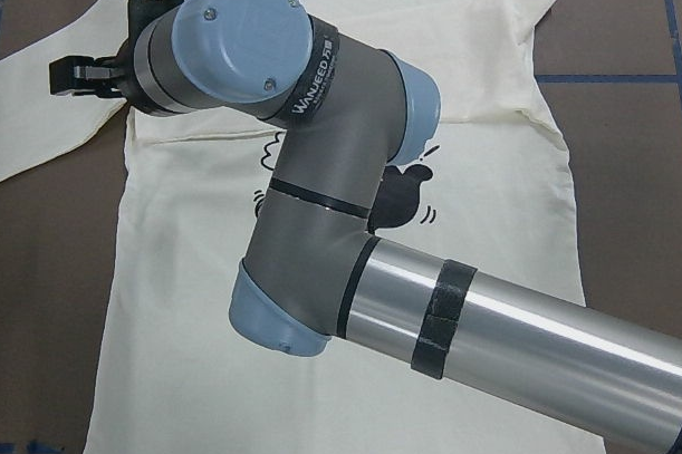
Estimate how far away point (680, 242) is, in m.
0.831
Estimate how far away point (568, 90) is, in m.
0.895
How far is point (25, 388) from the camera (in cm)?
77.0
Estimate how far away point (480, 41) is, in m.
0.902
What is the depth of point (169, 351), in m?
0.790
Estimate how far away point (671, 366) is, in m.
0.473
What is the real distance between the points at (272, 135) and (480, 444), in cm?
38.7
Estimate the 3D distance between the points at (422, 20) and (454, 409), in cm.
44.3
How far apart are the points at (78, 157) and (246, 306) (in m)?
0.415
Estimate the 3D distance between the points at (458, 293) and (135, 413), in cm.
41.5
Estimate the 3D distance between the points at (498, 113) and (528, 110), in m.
0.034
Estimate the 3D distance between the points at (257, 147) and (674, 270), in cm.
46.5
